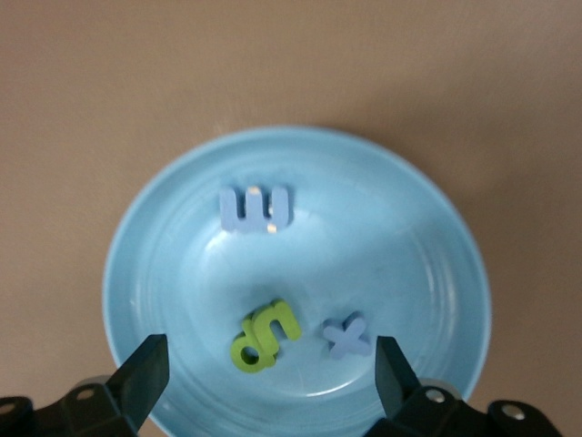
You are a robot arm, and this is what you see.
From where the picture was taken, the blue plate at column 427, row 237 is about 18.0 cm away.
From where the picture was taken, point column 474, row 111 is about 17.6 cm away.
From where the picture was taken, point column 212, row 205 is about 19.4 cm away.
